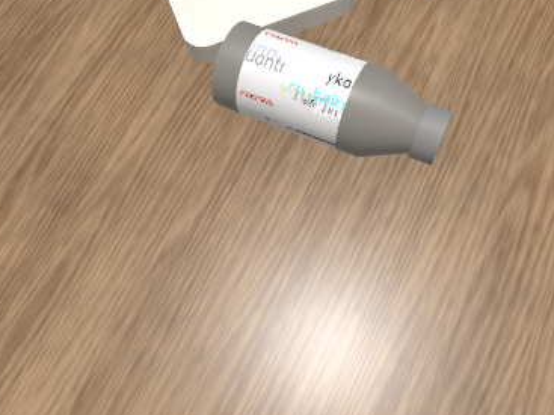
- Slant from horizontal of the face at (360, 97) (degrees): 17
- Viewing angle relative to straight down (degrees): 22
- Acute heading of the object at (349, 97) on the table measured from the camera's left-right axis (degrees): 25
